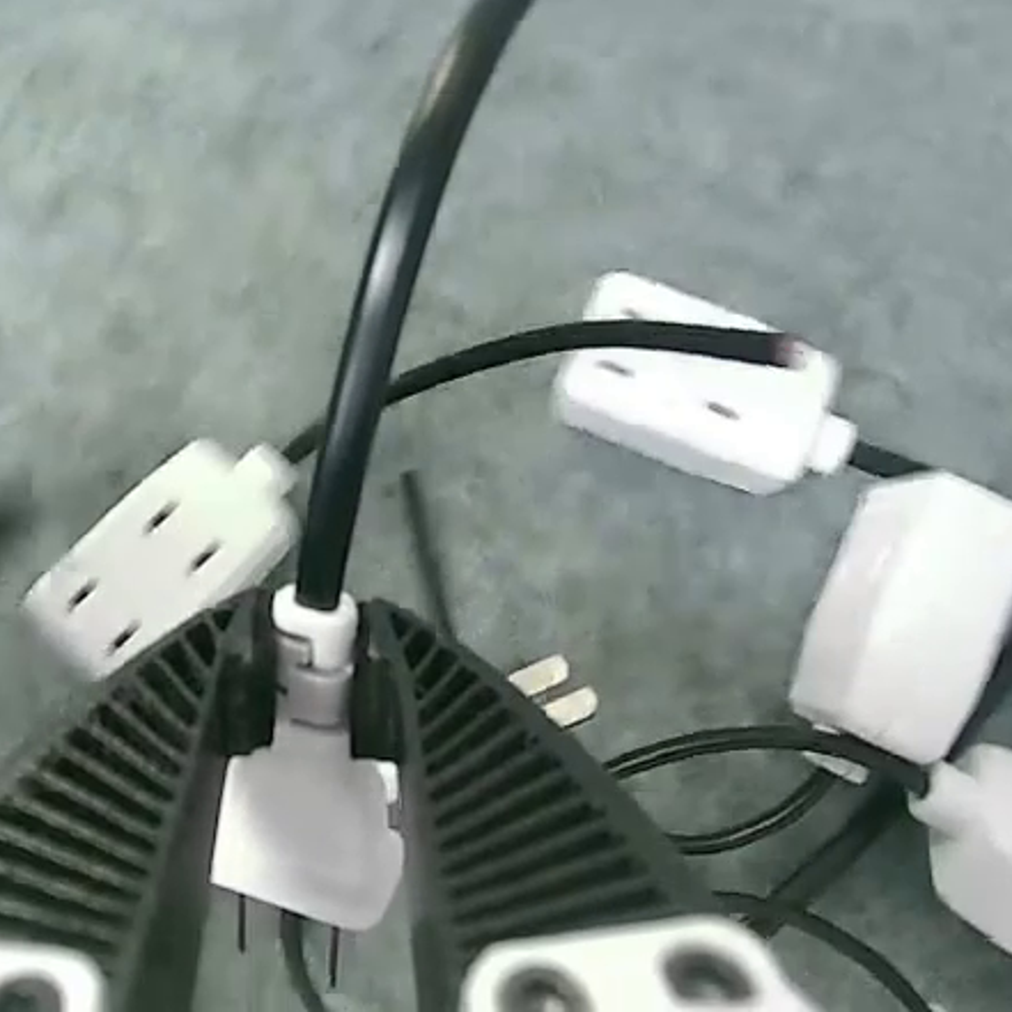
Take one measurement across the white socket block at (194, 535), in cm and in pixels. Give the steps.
Real size ≈ 5.7 cm
Opposite edges: (61, 651), (284, 459)
Apparent size = √((284 - 61)² + (651 - 459)²) = 294 px
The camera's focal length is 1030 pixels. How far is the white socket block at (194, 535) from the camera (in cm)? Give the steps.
Distance = focal length × real size / apparent size = 1030 × 5.7 / 294 = 20.0 cm
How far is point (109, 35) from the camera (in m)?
0.250
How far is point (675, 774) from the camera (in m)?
0.202
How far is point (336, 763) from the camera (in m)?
0.130
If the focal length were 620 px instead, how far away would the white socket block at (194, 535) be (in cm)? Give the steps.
Distance = focal length × real size / apparent size = 620 × 5.7 / 294 = 12.0 cm
